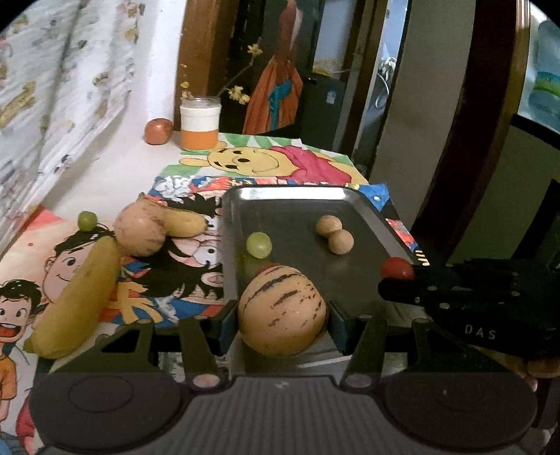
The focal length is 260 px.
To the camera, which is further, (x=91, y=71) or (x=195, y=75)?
(x=195, y=75)

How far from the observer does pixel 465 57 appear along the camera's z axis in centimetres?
65.6

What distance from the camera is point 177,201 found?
32.4 cm

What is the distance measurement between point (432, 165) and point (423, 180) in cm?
9.4

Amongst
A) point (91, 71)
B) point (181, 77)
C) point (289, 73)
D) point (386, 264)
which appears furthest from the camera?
point (289, 73)

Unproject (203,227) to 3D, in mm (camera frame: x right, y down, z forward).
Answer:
(-81, -15, 257)

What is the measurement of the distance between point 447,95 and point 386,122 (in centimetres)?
65.4

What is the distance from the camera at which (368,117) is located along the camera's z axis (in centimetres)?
217.0

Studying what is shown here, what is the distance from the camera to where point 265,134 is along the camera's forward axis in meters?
1.082

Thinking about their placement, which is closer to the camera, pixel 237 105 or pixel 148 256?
pixel 148 256

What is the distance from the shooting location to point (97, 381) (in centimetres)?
4.8

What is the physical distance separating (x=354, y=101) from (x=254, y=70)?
1.726 meters

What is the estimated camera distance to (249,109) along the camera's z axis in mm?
862

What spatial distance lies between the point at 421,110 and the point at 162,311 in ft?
4.601

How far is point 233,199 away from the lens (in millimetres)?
337

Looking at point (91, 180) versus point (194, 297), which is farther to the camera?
point (91, 180)

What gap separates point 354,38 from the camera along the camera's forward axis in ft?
5.856

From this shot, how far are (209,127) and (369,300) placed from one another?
0.433 meters

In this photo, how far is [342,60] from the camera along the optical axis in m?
1.943

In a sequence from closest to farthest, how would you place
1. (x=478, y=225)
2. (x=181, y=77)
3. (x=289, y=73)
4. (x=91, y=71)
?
(x=91, y=71) → (x=181, y=77) → (x=478, y=225) → (x=289, y=73)

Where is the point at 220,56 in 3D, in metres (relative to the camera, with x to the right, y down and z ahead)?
(-0.167, -0.502, 0.554)

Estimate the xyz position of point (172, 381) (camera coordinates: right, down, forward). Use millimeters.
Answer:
(-28, 35, 55)

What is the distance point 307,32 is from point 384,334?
1.442 metres
